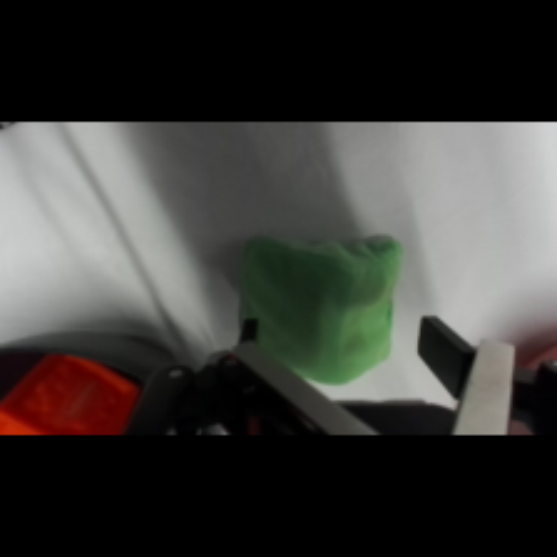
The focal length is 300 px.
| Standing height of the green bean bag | 45 millimetres |
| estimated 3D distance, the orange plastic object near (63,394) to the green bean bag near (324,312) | 143 millimetres |
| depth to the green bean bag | 151 millimetres |
